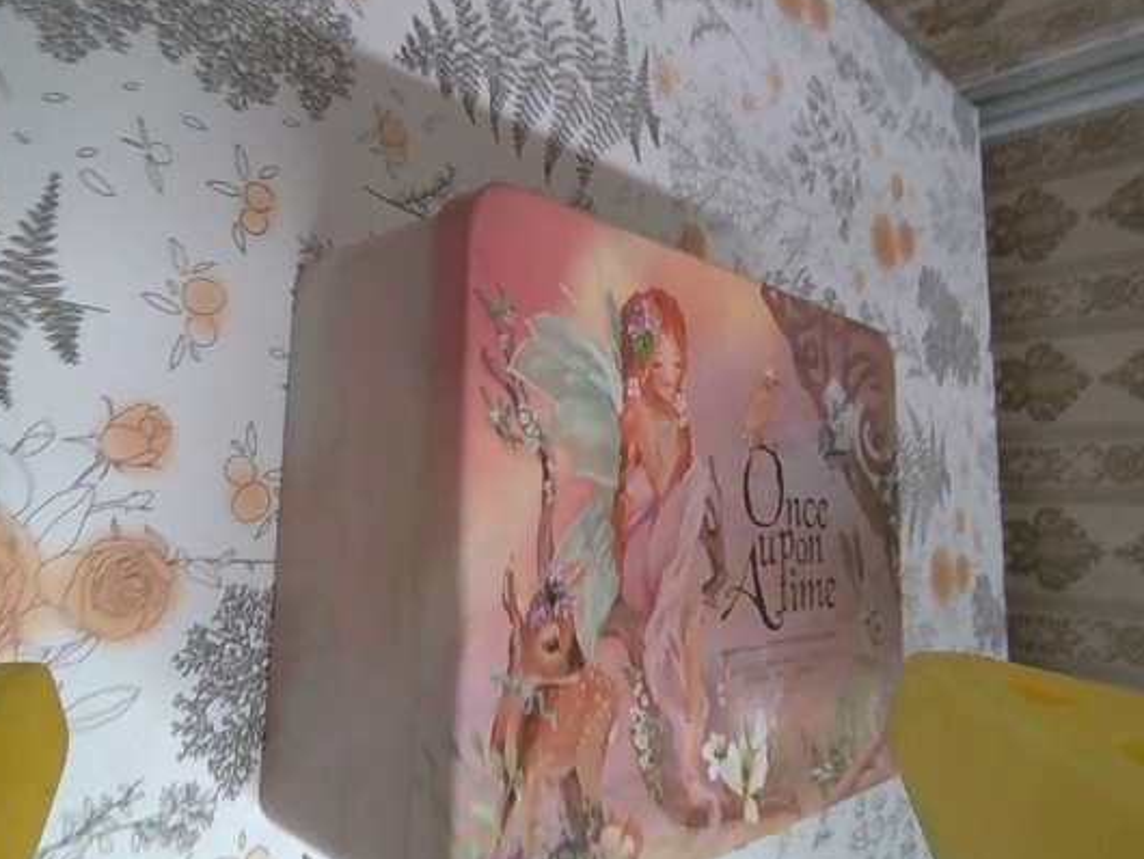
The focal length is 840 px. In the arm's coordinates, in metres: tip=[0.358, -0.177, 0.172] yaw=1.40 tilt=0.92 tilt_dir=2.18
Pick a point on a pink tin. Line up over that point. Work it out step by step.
Pink tin: pixel (588, 611)
Spot straight below the gripper: (49, 599)
Gap right in the image ≈ 0.102 m
Gap up in the image ≈ -0.006 m
Image right, in the arm's axes = (cos(yaw), sin(yaw)) = (cos(1.40), sin(1.40)) = (0.170, 0.985)
Image up, in the arm's axes = (-sin(yaw), cos(yaw)) = (-0.985, 0.170)
Move = gap right · image right + gap up · image up = 0.102 · (0.170, 0.985) + (-0.006) · (-0.985, 0.170) = (0.023, 0.099) m
Goal = tip + move = (0.358, -0.177) + (0.023, 0.099) = (0.381, -0.078) m
Length of the move = √(0.023² + 0.099²) = 0.102 m
Lined up to begin with (within 0.02 m)? 0.102 ≥ 0.02, so no
